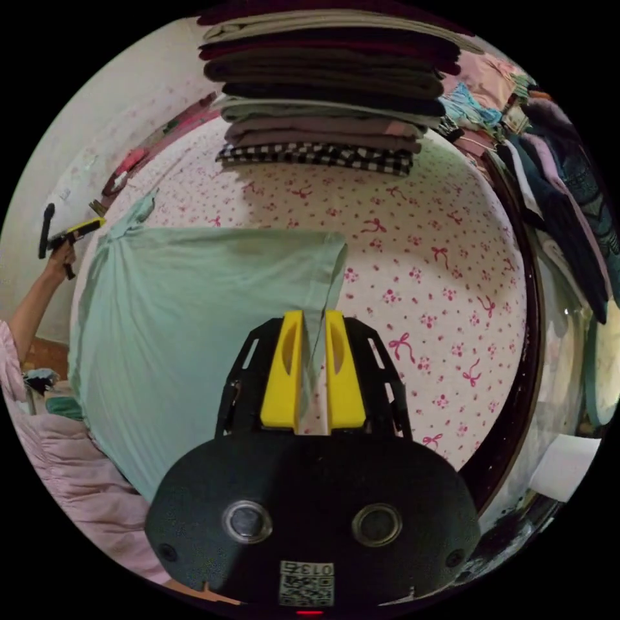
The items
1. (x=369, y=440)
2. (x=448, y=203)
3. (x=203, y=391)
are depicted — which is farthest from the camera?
(x=448, y=203)

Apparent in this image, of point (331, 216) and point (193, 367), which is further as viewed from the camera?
point (331, 216)

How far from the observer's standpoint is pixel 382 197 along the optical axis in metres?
0.220

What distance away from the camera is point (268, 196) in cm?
24.4

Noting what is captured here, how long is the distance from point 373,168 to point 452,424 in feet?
1.236

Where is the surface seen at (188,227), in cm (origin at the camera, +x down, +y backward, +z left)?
(-15.3, -25.3, 20.8)

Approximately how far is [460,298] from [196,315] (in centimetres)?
32.8

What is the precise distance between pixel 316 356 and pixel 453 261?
21.0cm

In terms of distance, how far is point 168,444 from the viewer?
167 mm

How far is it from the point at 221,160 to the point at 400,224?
1.183 ft

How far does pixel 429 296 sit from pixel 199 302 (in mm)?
278

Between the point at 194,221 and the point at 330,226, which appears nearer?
the point at 330,226

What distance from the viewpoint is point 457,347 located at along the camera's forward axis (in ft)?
0.535

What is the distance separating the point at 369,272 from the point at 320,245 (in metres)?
0.064

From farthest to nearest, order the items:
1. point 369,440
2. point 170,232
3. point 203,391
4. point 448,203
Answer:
1. point 170,232
2. point 448,203
3. point 203,391
4. point 369,440

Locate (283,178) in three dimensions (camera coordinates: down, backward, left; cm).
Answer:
(-22.7, -25.2, 4.2)

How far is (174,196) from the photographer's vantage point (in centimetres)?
29.2

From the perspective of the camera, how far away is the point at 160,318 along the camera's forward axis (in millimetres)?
211

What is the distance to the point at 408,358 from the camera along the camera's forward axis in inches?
6.63

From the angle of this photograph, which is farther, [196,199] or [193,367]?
[196,199]

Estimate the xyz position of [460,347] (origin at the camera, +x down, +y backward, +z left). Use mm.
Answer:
(36, -163, -172)

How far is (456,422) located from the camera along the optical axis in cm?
14.4

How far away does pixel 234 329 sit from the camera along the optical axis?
193mm
